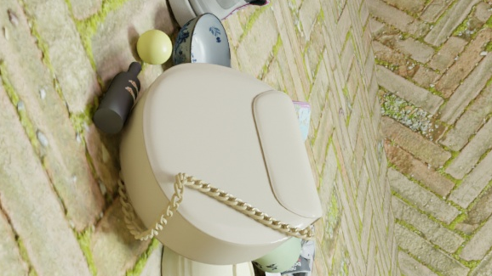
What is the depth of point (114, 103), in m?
0.795
